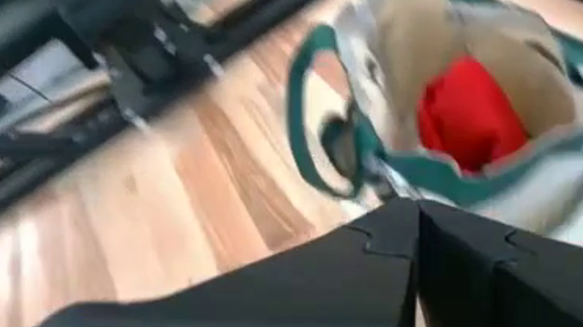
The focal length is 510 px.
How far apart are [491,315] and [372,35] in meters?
0.283

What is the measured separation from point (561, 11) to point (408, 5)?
0.672 feet

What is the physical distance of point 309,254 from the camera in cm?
6.4

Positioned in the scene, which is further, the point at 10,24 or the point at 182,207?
the point at 10,24

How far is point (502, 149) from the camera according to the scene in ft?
0.783

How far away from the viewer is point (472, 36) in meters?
0.293

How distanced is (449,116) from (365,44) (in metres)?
0.092

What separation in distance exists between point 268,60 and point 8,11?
0.514m

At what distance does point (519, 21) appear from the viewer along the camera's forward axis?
260 millimetres

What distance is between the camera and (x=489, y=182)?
0.680 feet

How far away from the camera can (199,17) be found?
2.361 feet

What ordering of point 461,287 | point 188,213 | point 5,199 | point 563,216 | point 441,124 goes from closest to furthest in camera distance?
point 461,287 < point 563,216 < point 441,124 < point 188,213 < point 5,199

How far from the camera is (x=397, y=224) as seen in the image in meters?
0.081

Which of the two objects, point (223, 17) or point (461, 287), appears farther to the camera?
point (223, 17)

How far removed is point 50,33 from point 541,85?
79.6 cm

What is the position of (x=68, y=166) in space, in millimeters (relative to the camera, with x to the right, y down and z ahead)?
(-253, 2, 629)

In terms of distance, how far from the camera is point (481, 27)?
284mm

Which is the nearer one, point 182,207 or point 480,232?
point 480,232

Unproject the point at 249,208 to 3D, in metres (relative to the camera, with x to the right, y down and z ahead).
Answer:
(-0.034, 0.039, 0.460)

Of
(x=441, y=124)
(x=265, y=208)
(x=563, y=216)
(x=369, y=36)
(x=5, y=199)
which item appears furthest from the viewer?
(x=5, y=199)

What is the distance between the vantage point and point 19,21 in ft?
2.714

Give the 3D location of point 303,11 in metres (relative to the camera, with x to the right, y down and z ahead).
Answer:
(0.016, -0.188, 0.623)

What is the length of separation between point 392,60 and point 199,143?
10.84 inches
